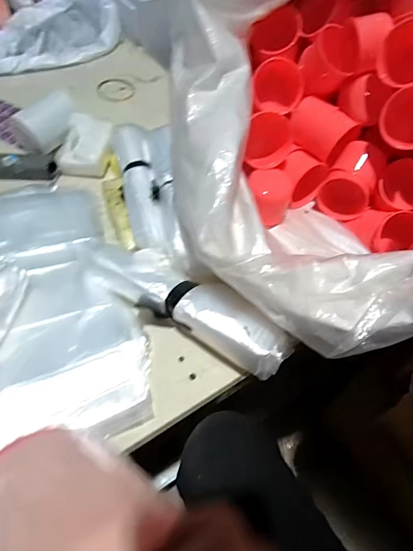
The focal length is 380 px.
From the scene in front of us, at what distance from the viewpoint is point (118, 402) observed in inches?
19.45

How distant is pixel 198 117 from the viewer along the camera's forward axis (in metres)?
0.524

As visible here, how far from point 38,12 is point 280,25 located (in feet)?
2.499

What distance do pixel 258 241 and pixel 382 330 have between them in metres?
0.194

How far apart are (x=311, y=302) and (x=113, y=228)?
38.8 centimetres

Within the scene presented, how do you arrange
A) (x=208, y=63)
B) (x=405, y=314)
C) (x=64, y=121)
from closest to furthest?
(x=405, y=314), (x=208, y=63), (x=64, y=121)

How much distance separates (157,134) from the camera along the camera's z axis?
0.730 m

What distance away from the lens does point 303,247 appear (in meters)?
0.625

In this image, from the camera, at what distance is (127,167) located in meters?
0.680

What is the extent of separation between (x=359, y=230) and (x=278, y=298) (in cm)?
29.7

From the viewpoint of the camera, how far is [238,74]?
0.533 meters

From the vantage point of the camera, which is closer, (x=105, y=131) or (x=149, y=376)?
(x=149, y=376)

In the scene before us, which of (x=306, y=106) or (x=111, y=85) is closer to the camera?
(x=306, y=106)

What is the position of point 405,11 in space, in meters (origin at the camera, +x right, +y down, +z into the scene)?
(0.307, -0.404, 0.595)

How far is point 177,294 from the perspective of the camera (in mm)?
524

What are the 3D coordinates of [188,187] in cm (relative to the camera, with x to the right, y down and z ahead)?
(-2.4, -11.9, 52.2)

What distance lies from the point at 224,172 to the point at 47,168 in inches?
16.23

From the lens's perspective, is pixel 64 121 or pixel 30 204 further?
pixel 64 121

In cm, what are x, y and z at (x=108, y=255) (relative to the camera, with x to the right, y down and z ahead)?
(-14.8, -2.9, 58.2)

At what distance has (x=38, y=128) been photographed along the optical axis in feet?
2.367

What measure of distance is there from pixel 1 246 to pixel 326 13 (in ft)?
2.141

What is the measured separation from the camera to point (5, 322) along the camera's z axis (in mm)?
527

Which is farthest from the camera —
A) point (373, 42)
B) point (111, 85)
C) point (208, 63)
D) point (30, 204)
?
point (111, 85)
